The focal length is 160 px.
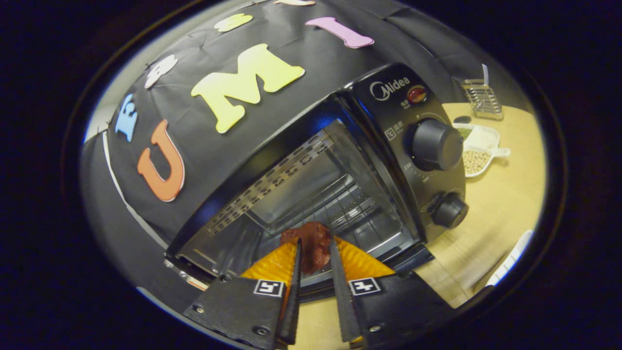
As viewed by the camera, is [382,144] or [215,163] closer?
[382,144]

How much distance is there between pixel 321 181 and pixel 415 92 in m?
0.282

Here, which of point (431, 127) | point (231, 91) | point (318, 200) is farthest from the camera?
point (231, 91)

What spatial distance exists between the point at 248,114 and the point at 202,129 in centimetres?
19.0

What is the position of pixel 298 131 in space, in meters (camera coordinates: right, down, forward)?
(-0.010, -0.032, 0.090)

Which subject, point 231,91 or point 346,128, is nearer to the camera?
point 346,128

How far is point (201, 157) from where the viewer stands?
443 millimetres

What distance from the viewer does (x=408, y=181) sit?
3.47 inches

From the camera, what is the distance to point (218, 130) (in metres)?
0.435

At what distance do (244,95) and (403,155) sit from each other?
54.5cm

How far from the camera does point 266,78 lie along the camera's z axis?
1.360 feet

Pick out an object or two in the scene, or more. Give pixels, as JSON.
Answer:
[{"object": "pale wooden table", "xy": [495, 214]}, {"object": "small wire basket", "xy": [481, 99]}, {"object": "wire rack", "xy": [340, 209]}]

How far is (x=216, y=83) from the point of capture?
0.390 metres

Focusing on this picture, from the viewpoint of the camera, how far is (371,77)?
6.5 cm

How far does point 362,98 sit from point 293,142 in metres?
0.051

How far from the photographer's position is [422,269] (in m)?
0.112

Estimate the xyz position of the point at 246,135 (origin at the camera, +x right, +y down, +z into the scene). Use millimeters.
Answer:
(-222, -154, 452)

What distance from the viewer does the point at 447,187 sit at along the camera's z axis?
0.297 feet
